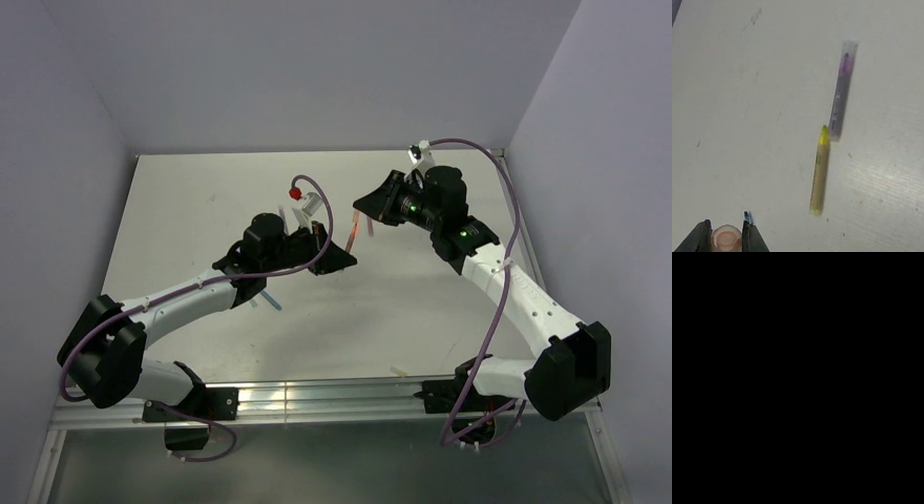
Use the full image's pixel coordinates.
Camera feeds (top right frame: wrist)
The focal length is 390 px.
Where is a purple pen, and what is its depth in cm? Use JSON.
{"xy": [843, 90], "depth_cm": 45.4}
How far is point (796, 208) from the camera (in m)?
0.467
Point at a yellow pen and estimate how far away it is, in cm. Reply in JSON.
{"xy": [820, 170], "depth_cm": 44.9}
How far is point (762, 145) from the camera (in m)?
0.530
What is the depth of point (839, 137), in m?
0.445
